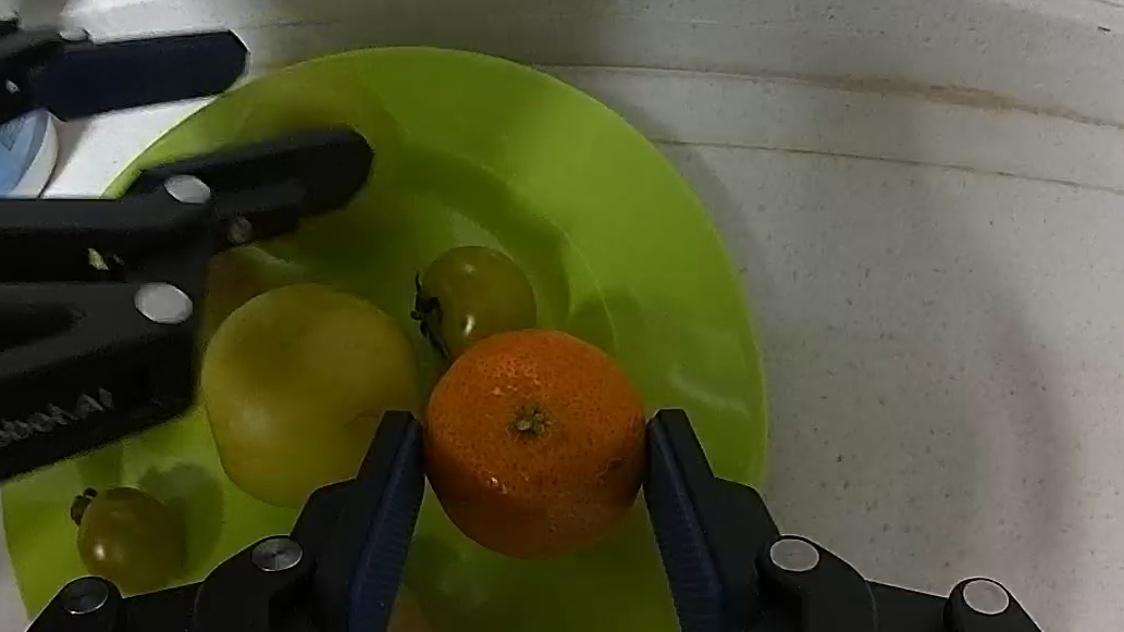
[request] Grasp planning: width of the orange mandarin at (533,445)?
[reply] I'd estimate 4 centimetres.
[request] Which one is closer to the lens, the orange mandarin at (533,445) or the green apple at (304,393), in this image?
[reply] The closer one is the orange mandarin.
[request] So how far away from us is the lime-green plate at (701,262) in this picture?
[reply] Estimated at 15 centimetres.
